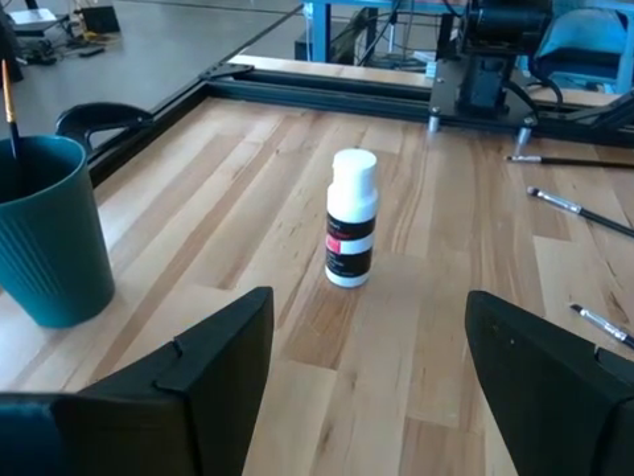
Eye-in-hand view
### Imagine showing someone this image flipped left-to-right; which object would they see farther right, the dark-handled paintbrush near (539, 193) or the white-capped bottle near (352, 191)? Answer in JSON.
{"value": "the white-capped bottle"}

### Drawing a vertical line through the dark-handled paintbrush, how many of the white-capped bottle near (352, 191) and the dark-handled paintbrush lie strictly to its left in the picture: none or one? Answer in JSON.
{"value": "one"}

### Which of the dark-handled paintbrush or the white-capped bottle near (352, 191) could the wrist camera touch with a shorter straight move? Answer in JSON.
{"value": "the white-capped bottle"}

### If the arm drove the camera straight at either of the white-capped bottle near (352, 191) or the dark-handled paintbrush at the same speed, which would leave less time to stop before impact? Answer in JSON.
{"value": "the white-capped bottle"}

